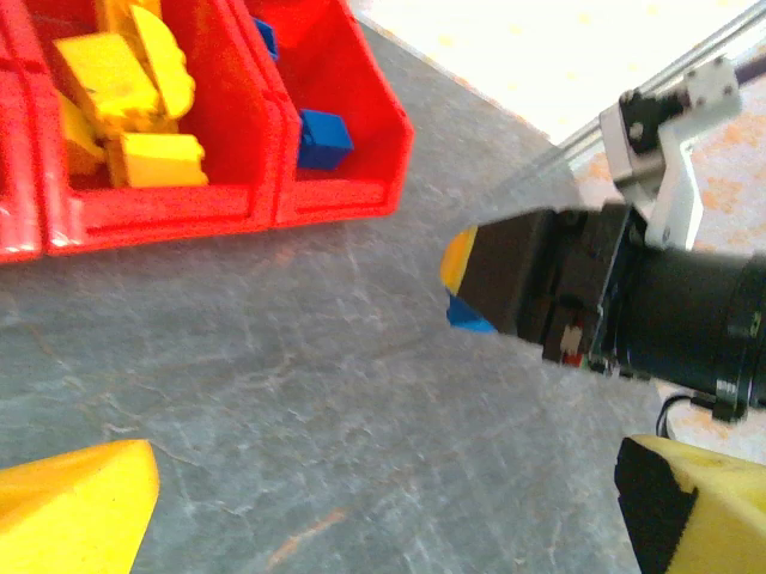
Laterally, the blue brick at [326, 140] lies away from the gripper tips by 44 mm left.
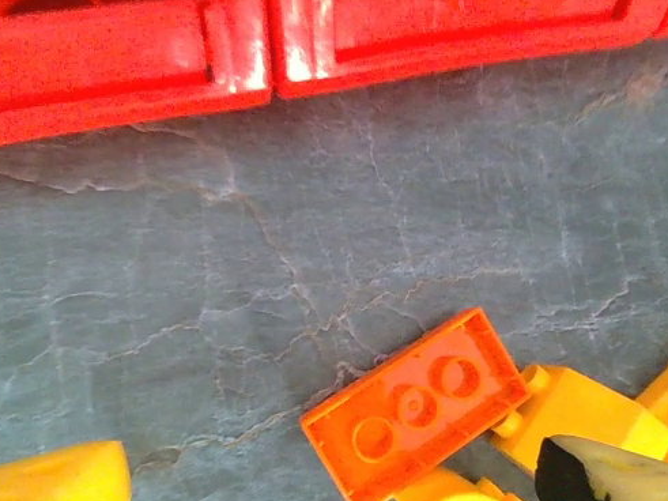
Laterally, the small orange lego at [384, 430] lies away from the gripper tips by 16 mm right.
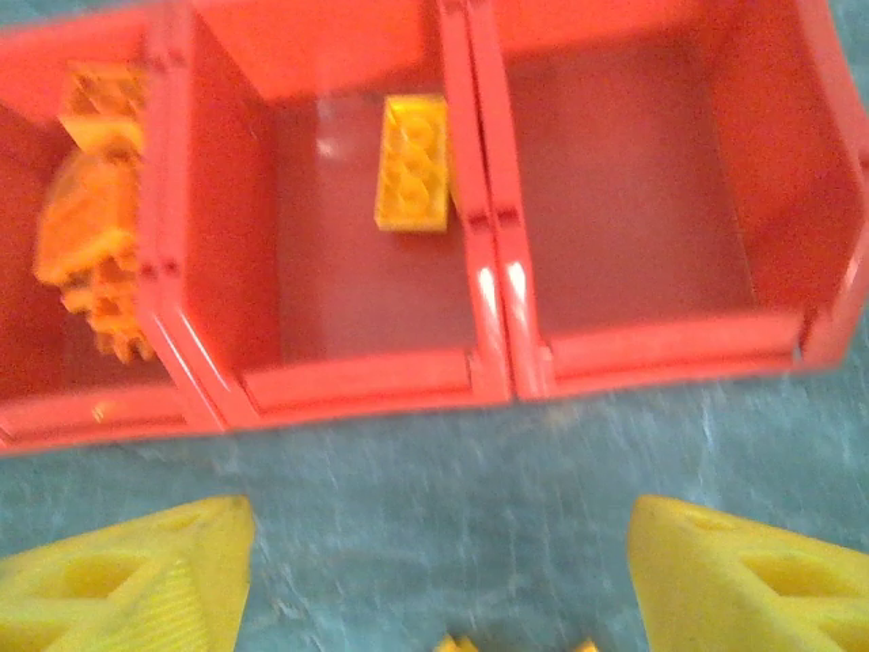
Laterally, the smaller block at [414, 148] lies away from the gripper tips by 12 mm left.
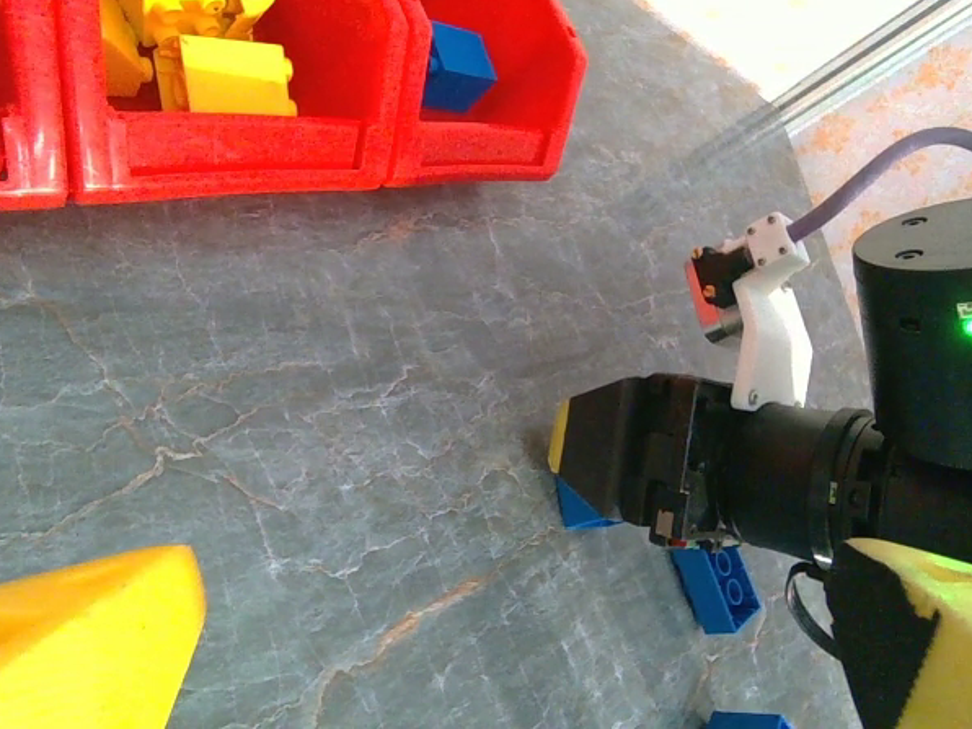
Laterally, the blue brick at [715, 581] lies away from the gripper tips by 108 mm right.
